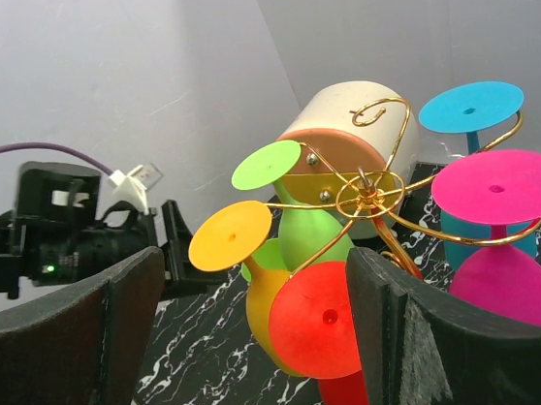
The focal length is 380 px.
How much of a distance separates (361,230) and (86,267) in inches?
17.89

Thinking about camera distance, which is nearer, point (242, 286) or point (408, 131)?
point (408, 131)

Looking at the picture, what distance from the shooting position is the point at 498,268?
257 mm

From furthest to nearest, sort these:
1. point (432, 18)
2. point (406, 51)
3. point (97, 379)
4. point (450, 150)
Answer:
point (450, 150) → point (406, 51) → point (432, 18) → point (97, 379)

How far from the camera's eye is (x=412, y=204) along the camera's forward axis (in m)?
0.741

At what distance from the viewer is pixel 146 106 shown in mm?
745

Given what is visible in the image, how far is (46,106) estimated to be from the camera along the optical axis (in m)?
0.635

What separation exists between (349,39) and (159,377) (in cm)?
75.0

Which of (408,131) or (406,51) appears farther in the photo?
(406,51)

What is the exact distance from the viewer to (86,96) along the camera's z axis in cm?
67.2

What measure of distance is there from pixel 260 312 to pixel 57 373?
28.0 cm

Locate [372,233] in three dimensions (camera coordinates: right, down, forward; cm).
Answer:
(18.0, 5.6, 67.0)

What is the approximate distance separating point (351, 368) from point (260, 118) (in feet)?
2.595

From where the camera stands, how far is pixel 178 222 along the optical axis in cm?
43.8

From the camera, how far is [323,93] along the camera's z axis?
27.16 inches

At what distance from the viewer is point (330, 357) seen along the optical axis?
0.206m

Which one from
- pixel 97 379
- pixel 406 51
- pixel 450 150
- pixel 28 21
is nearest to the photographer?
pixel 97 379

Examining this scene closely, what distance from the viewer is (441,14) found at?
643mm

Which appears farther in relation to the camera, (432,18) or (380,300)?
(432,18)

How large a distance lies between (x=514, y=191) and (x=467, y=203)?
2.7 cm

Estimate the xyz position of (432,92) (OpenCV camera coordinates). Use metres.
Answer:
(0.318, -0.215, 0.743)

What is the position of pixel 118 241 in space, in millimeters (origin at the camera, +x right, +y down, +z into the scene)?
(-160, 42, 403)

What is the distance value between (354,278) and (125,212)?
0.390 metres
